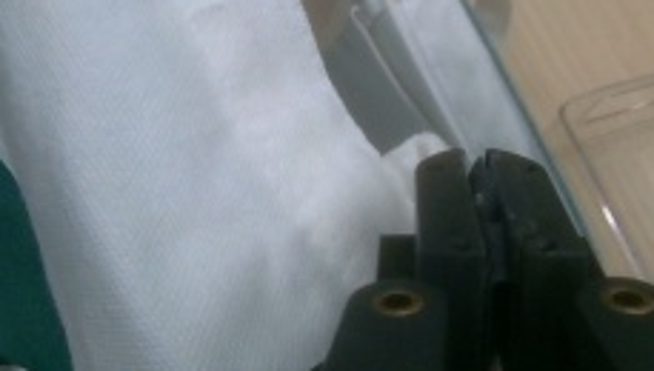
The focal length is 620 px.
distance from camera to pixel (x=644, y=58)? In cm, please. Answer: 42.5cm
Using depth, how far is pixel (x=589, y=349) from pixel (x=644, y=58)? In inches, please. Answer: 16.9in
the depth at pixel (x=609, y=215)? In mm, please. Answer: 374mm
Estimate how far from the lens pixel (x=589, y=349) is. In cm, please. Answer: 6.4cm
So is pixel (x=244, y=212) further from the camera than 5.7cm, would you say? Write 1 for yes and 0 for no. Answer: 1
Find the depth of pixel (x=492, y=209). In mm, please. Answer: 95mm
